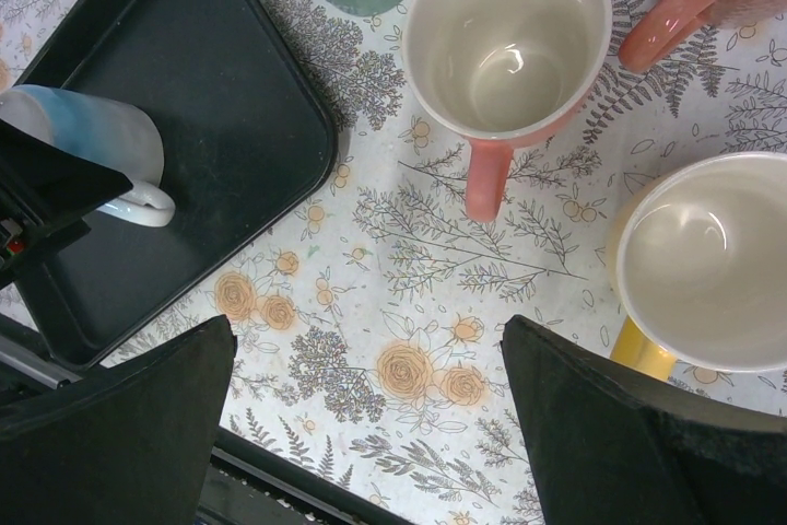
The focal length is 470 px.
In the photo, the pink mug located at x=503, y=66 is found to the right of the gripper.
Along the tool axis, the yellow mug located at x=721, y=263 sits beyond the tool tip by 8.5 centimetres.
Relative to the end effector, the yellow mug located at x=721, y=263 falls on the right.
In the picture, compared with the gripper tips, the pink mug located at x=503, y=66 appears higher.
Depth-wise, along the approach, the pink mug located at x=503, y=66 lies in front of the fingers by 19.4 centimetres.
